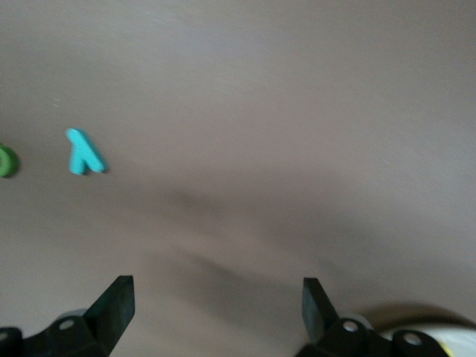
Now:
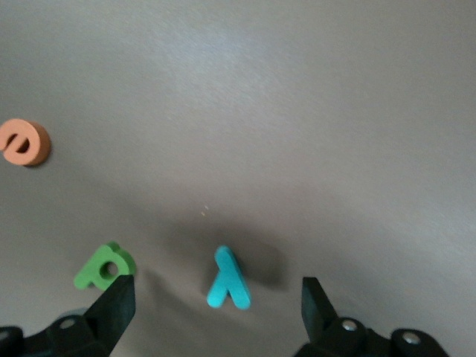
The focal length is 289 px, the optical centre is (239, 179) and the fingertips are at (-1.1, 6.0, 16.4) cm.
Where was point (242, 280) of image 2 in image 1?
[94, 151]
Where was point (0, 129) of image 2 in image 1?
out of view
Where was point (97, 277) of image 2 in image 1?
out of view
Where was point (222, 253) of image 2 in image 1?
[72, 130]
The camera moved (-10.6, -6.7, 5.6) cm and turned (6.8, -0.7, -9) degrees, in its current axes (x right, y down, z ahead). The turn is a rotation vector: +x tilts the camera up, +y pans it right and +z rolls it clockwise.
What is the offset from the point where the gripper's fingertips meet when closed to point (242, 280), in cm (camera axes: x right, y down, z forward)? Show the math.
Same point in image 1: (94, 151)
Lens distortion: small
Without the rotation = (94, 151) rotated by (-6.8, 0.7, 9) degrees = (103, 164)
Disparity in x = 103 - 242 = -139 px
Pixels from centre = 103 - 239 = -136 px
Depth = (focal length · move right - pixels from centre · move ahead) / disparity = (289 · (-10.6) - (-136) · 5.6) / (-139) = (-3063.4 - (-761.6)) / (-139) = -2301.8 / (-139) = 16.6 cm
Right of the camera = (x - centre x) · depth / focal length = (242 - 239) · 16.6 / 289 = 0.2 cm
Down from the camera = (y - centre y) · depth / focal length = (280 - 179) · 16.6 / 289 = 5.8 cm
Offset = (right, down, depth) - fingertips = (0.2, 5.8, 16.6) - (-1.1, 6.0, 16.4) = (1.3, -0.2, 0.2) cm
Is that point where the fingertips would close? yes
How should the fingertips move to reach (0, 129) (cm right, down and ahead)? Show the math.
Same point in image 1: out of view, so can't triangulate
Depth by eye ≈ 15.7 cm
Right of the camera ≈ -13.2 cm
Down from the camera ≈ -2.7 cm
Offset = (right, down, depth) - fingertips = (-13.2, -2.7, 15.7) - (-1.1, 6.0, 16.4) = (-12.1, -8.7, -0.7) cm
Is that point where the fingertips would close? no
